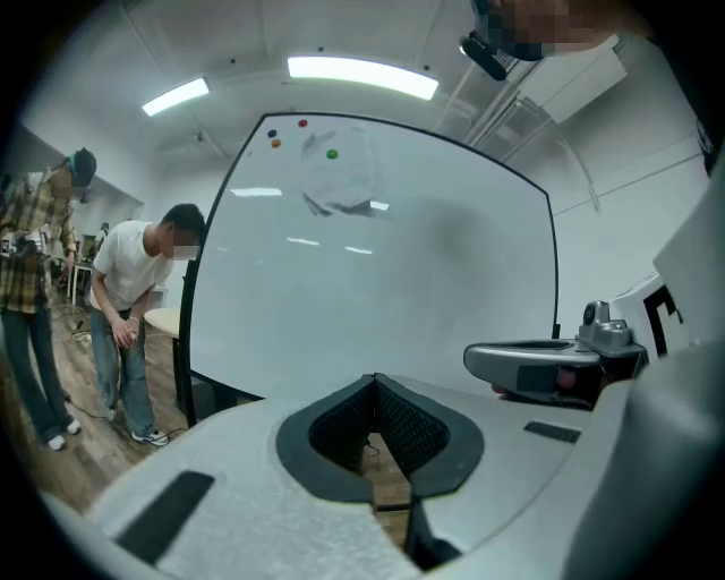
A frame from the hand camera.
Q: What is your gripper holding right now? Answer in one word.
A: Nothing
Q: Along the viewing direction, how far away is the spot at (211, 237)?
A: about 365 mm
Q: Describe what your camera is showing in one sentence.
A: A fisheye view over a grey and black gripper shows a large whiteboard in a bright room with a wooden floor, two people standing to the left and part of another person at the upper right.
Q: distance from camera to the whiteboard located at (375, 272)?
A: about 398 mm
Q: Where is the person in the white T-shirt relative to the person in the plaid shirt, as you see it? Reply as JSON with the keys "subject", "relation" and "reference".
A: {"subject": "person in the white T-shirt", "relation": "to the right of", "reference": "person in the plaid shirt"}
